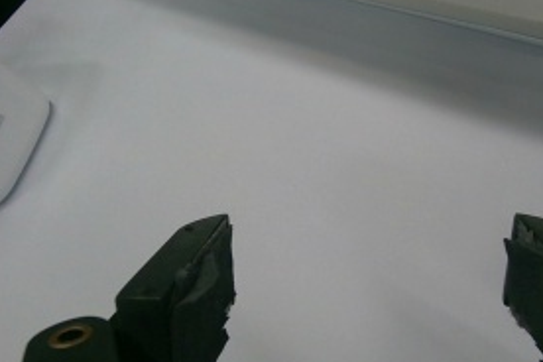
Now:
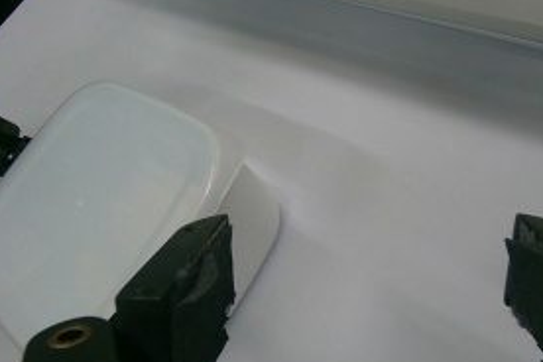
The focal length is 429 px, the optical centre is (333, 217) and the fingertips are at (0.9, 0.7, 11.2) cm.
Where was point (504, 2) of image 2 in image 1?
[524, 2]
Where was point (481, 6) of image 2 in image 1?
[498, 6]
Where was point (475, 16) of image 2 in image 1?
[492, 16]
